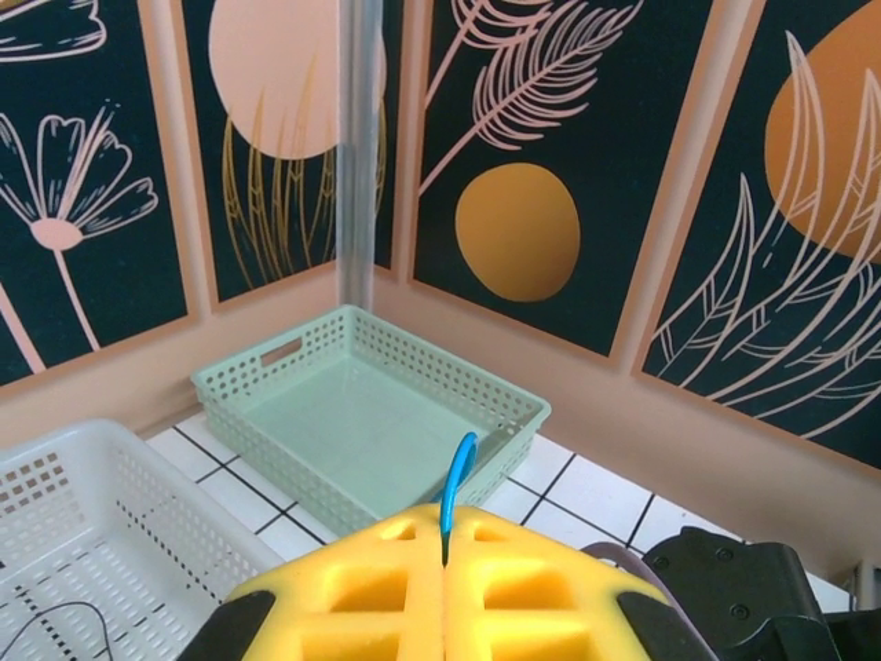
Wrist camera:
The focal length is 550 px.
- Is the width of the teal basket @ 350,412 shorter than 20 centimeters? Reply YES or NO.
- NO.
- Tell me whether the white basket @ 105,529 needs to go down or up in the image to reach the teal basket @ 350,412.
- Up.
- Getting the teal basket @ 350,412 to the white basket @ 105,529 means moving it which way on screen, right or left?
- Left.
